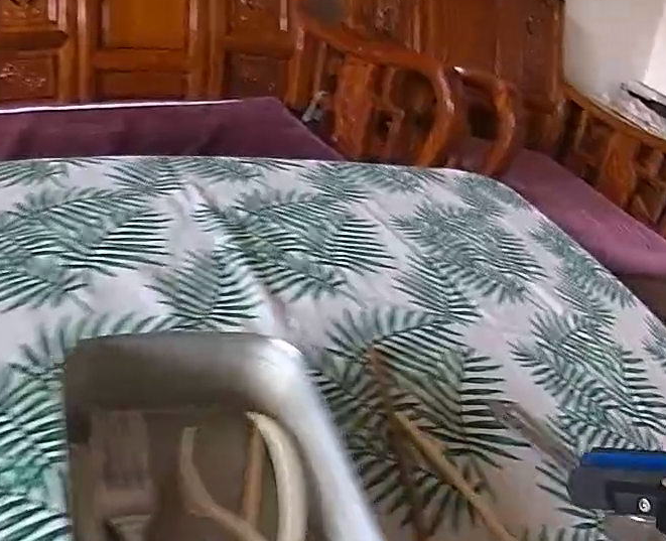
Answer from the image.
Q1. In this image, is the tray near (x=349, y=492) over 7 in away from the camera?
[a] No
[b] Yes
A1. [b]

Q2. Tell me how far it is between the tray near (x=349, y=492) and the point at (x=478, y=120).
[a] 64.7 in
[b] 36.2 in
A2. [b]

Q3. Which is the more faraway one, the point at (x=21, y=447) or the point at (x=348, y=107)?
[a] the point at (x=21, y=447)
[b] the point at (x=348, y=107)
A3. [b]

